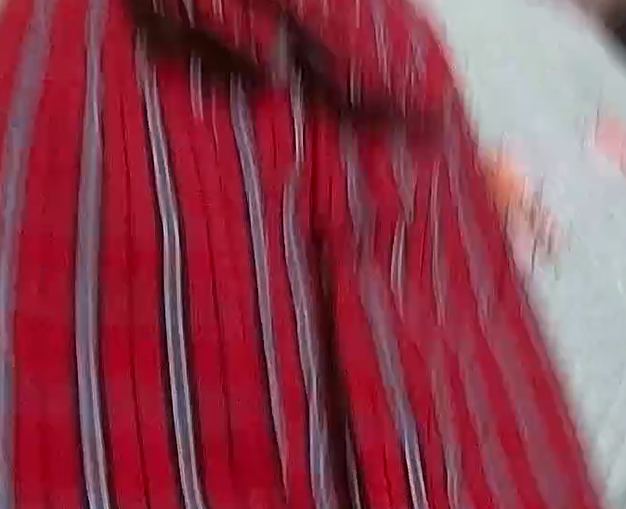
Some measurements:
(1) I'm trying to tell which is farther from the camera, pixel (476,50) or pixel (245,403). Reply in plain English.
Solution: Pixel (476,50), by depth.
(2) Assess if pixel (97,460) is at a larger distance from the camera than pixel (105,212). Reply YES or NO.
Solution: NO
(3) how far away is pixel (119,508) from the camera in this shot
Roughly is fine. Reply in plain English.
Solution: It's 15cm away.
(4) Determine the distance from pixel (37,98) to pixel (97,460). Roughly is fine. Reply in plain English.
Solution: Looks like 13cm.
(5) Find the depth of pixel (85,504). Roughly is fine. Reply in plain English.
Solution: About 15cm from the camera.
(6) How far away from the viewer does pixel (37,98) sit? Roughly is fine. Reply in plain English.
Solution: About 22cm from the camera.
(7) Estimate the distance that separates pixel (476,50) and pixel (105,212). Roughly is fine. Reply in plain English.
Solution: ~44cm
